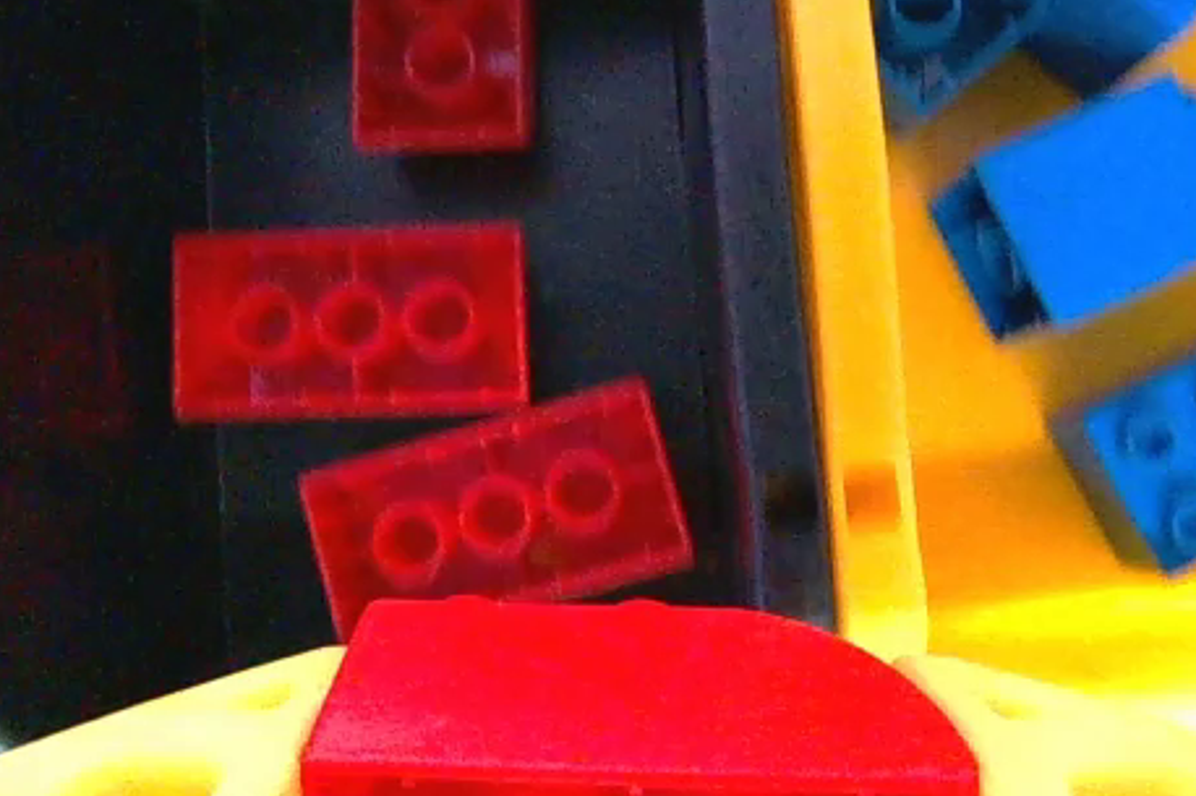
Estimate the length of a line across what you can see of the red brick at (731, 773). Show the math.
Actual span ≈ 4.5 cm
Edge pixels: (301, 773), (977, 773)
Apparent span = 977 − 301 = 676 px
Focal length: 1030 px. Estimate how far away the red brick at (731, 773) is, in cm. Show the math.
Distance from the camera = focal length × actual span / apparent span = 1030 × 4.5 / 676 = 6.9 cm
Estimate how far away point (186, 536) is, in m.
0.189
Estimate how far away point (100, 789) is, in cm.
7.0
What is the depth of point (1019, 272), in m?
0.179
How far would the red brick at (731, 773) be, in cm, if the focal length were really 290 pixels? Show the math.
Distance from the camera = focal length × actual span / apparent span = 290 × 4.5 / 676 = 1.9 cm
